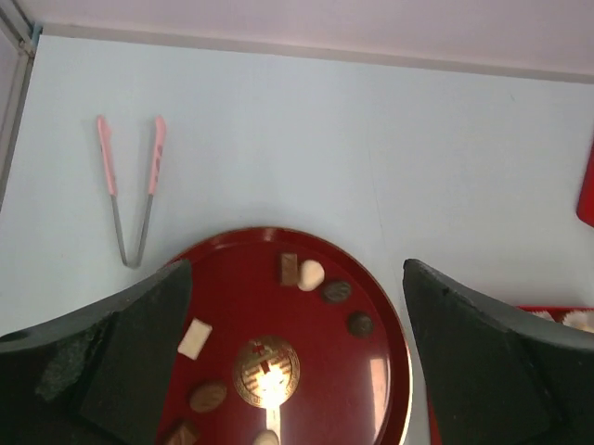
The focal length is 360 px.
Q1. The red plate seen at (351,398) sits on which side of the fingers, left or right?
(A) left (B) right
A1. B

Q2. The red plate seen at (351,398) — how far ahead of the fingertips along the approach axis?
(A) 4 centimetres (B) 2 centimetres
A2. B

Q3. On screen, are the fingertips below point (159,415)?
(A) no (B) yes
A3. A

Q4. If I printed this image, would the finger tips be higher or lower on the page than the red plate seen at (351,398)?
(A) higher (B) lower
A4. A

